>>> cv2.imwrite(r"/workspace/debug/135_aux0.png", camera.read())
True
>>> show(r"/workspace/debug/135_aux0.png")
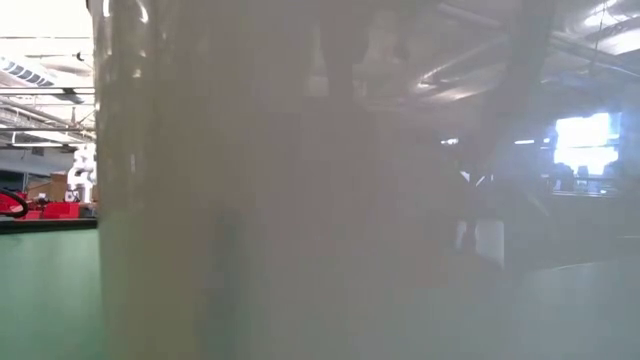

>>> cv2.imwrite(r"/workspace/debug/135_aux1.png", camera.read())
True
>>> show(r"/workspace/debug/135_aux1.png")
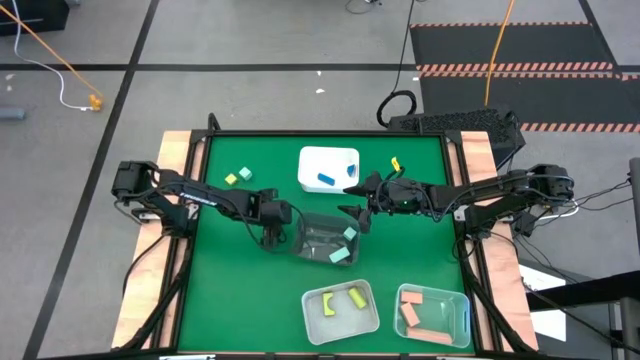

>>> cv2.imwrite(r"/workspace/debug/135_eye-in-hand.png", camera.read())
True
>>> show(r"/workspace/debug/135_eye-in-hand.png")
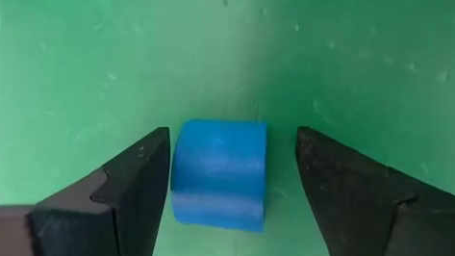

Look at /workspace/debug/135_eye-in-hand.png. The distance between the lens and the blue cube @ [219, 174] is 3.7 inches.
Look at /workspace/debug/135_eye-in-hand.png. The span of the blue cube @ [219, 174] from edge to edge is 1.1 inches.
